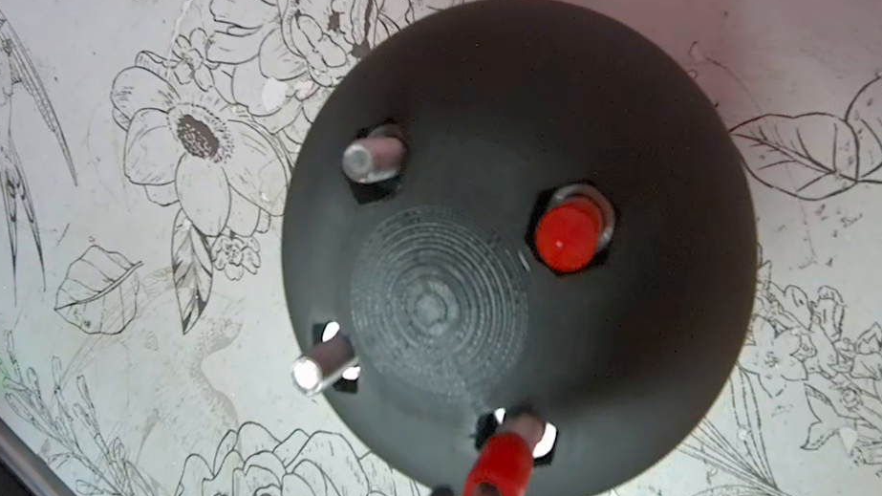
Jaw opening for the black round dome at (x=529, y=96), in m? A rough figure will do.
Maybe 0.10 m.
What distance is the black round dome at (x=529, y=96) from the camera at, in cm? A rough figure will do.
Close to 12 cm.
